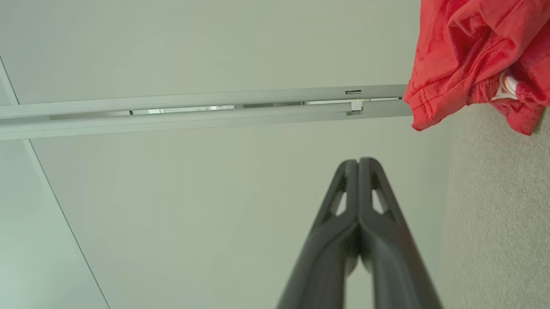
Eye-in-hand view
1. I want to know how far the spot at pixel (458, 265) is from the garment at (505, 0). Measure in millimetres. Return JSON.
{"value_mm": 307}
2. how much further back is the spot at pixel (168, 39) compared to the spot at pixel (546, 73)
Measure in millimetres. Return JSON.
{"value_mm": 438}
3. Depth order question: does the spot at pixel (485, 117) come after the garment at (505, 0) going away from the camera? Return JSON.
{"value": true}
4. What's the length of the vector from the spot at pixel (485, 117) to the spot at pixel (168, 39)? Measure in millimetres. Return JSON.
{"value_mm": 492}
5. Camera distance of the spot at pixel (511, 268)? Measure in millimetres. Return JSON.
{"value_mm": 231}
6. Estimate the distance from the camera to the spot at pixel (206, 23). Measure in millimetres. Return JSON.
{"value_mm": 568}
7. Using depth, how far is the spot at pixel (206, 23) from the spot at pixel (511, 268)? Measure in millimetres. Return JSON.
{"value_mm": 521}
